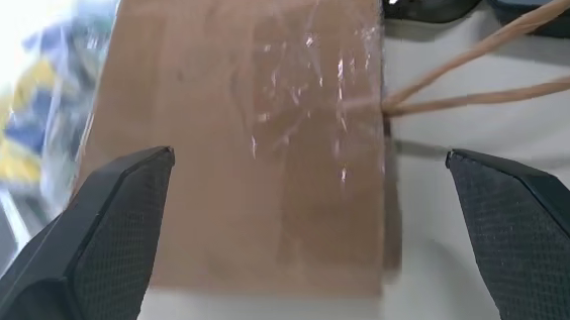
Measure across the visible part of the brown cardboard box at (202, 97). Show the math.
True span ≈ 12.4 cm
Opposite edges: (98, 100), (380, 94)
Span in the image = √((380 − 98)² + (100 − 94)²) = 282 px
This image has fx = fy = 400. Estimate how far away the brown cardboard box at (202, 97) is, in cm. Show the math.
Depth = focal length × true span ÷ span in the image = 400 × 12.4 ÷ 282 = 17.6 cm
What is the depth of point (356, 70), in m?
0.162
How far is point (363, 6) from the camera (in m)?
0.175
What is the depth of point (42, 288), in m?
0.055
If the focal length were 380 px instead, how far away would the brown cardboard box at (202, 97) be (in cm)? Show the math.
Depth = focal length × true span ÷ span in the image = 380 × 12.4 ÷ 282 = 16.7 cm
